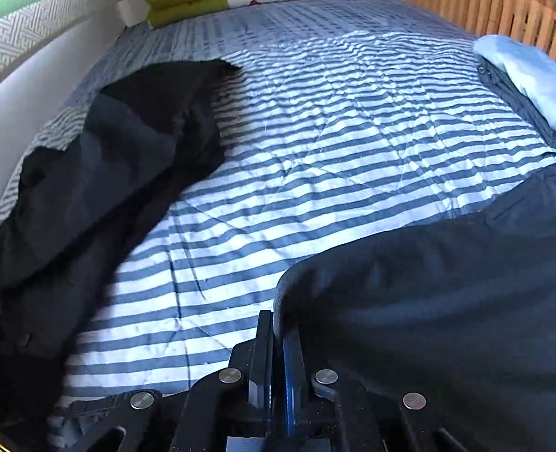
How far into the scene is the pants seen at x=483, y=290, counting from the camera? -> roughly 19.5 cm
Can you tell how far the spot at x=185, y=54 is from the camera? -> roughly 62.7 cm
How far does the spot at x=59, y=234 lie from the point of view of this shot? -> roughly 24.7 cm
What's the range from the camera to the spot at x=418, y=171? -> roughly 30.6 cm
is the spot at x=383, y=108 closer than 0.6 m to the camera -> yes
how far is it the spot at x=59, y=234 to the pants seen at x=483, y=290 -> roughly 42.5 cm
